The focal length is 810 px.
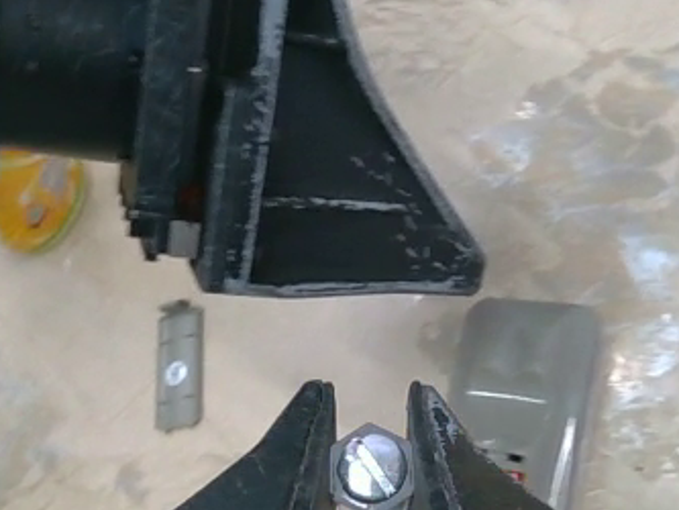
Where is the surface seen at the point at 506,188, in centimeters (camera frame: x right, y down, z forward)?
(6.6, -2.6, 31.7)

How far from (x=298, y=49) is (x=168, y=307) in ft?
0.70

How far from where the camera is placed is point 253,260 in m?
0.20

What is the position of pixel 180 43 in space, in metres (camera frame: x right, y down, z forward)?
(-0.036, -0.048, 0.187)

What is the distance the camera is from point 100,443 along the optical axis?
37.5 cm

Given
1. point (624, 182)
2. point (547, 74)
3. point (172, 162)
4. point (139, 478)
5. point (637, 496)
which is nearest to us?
point (172, 162)

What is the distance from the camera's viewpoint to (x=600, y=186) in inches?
11.67

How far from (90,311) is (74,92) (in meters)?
0.24

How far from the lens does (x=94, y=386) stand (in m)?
0.39

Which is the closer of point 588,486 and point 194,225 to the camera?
point 194,225

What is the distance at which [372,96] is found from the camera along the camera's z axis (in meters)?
0.20

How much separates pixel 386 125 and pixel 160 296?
0.701 feet

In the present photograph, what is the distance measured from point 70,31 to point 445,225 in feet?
0.35

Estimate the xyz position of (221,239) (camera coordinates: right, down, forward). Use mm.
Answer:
(-27, -3, 191)

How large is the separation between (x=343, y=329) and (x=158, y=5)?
0.574 feet

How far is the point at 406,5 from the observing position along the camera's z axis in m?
0.38

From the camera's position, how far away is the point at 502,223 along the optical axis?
0.31 m

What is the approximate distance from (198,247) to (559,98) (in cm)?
18.3

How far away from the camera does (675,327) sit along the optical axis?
0.862ft

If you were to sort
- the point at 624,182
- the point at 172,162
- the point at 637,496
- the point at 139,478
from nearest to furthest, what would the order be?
the point at 172,162 < the point at 637,496 < the point at 624,182 < the point at 139,478

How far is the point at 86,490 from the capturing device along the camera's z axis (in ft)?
1.21

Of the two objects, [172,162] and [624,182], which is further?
[624,182]

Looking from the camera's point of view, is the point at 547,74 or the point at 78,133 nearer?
the point at 78,133
